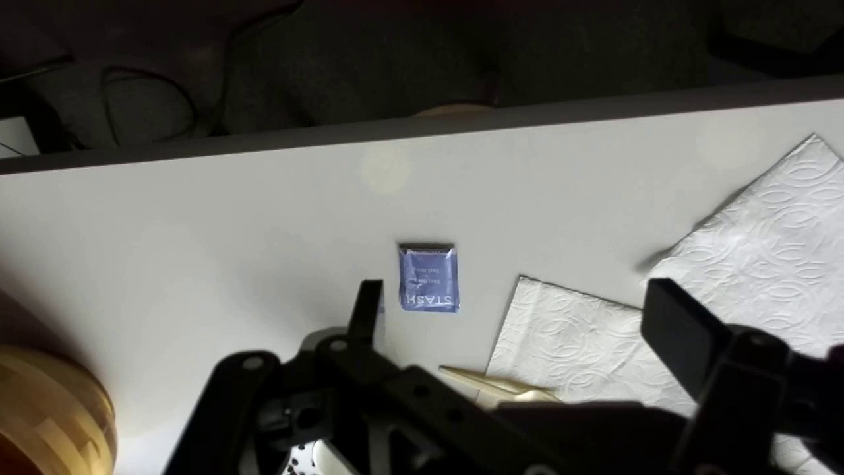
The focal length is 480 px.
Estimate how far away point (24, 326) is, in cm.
65.7
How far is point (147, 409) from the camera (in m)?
0.683
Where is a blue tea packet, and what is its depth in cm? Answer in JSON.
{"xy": [428, 280], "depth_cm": 50.0}
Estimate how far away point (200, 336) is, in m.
0.603
